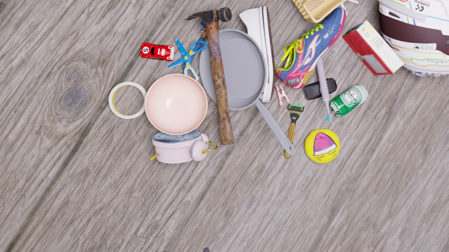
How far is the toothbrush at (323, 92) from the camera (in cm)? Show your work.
Opposite edges: (318, 57), (329, 121)
Actual size across the view ≈ 16.7 cm
Apparent size = √((329 − 318)² + (121 − 57)²) = 65 px
Focal length ≈ 410 px
Distance from the camera = focal length × actual size / apparent size = 410 × 16.7 / 65 = 105.3 cm
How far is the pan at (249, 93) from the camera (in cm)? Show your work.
Opposite edges: (247, 34), (288, 154)
Actual size across the view ≈ 30.8 cm
Apparent size = √((288 − 247)² + (154 − 34)²) = 127 px
Distance from the camera = focal length × actual size / apparent size = 410 × 30.8 / 127 = 99.4 cm
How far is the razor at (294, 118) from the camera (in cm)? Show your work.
Opposite edges: (296, 105), (287, 158)
Actual size across the view ≈ 14.4 cm
Apparent size = √((296 − 287)² + (158 − 105)²) = 54 px
Distance from the camera = focal length × actual size / apparent size = 410 × 14.4 / 54 = 109.3 cm
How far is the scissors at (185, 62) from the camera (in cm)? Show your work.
Opposite edges: (205, 41), (195, 79)
Actual size across the view ≈ 9.9 cm
Apparent size = √((205 − 195)² + (79 − 41)²) = 39 px
Distance from the camera = focal length × actual size / apparent size = 410 × 9.9 / 39 = 104.1 cm
